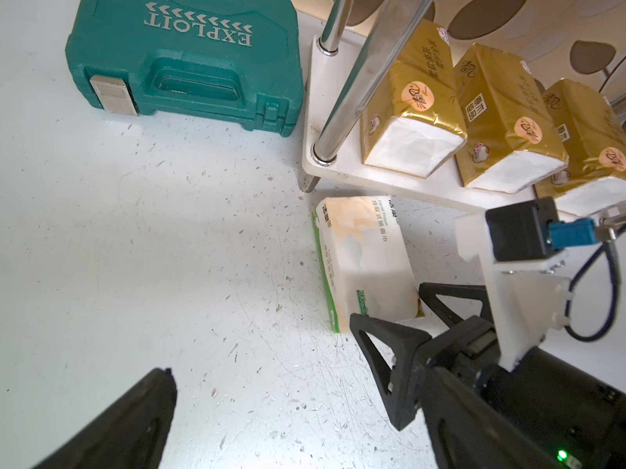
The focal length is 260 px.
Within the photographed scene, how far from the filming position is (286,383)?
0.262m

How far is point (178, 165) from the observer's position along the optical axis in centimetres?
29.5

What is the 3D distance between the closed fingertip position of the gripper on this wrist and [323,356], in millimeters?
201

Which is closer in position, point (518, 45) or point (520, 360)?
point (520, 360)

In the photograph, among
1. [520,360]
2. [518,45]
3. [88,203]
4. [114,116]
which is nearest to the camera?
[520,360]

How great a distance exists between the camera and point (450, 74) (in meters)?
0.272

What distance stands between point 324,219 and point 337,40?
218 mm

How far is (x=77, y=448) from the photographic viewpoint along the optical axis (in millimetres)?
58

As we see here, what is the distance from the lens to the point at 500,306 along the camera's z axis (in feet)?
0.566

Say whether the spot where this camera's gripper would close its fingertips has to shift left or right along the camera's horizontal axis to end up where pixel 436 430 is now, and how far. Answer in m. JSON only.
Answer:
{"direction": "right", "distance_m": 0.047}

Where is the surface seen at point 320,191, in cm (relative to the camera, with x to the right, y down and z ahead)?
(0.9, -5.3, 34.8)

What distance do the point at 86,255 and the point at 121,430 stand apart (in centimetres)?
24.1

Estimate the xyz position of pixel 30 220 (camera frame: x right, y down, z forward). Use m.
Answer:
(-0.266, -0.012, 0.232)

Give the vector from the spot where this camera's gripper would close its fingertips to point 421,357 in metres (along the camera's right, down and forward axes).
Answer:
(0.073, 0.023, 0.074)

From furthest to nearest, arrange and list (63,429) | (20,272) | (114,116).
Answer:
(114,116), (20,272), (63,429)

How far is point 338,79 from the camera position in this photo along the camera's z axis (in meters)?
0.333

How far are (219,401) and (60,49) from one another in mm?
411

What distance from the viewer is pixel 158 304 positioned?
0.246m

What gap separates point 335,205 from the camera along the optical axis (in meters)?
0.298

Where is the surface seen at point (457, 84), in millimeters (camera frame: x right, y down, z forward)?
(188, -184, 353)

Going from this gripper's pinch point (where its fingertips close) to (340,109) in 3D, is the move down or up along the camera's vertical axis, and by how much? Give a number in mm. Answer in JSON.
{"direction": "up", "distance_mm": 152}

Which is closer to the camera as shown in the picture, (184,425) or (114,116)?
(184,425)

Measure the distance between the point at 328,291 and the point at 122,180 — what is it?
9.87 inches

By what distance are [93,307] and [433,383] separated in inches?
10.89

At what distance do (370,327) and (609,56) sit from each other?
2.455ft

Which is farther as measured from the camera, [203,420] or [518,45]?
[518,45]

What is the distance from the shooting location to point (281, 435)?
0.247 meters
